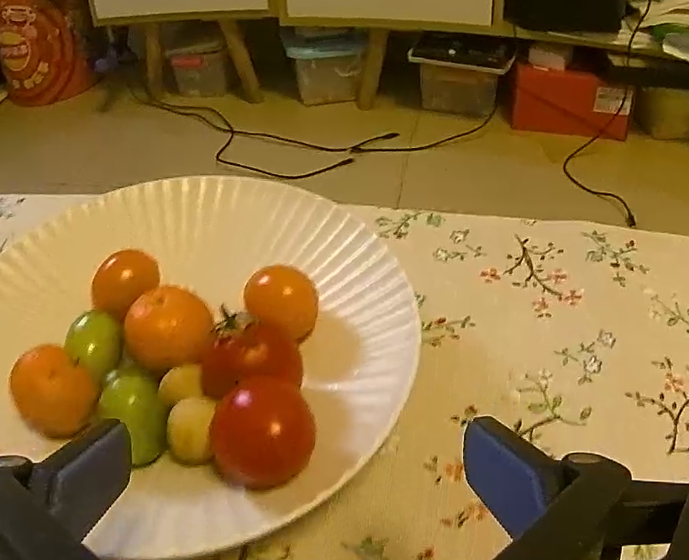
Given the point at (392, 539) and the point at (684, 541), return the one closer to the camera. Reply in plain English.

The point at (684, 541).

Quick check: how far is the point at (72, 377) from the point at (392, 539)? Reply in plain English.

Approximately 0.135 meters.

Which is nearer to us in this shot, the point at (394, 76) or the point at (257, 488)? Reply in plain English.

It looks like the point at (257, 488) is nearer.

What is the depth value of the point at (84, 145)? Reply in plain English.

The depth is 1.114 meters.

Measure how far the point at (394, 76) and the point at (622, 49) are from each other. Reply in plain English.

I'd say 0.435 meters.

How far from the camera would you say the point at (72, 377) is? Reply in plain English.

Looks like 0.221 meters.

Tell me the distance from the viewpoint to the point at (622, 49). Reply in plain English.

Around 0.932 meters.

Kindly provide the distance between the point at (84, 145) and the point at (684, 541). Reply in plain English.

Somewhere around 1.216 meters.

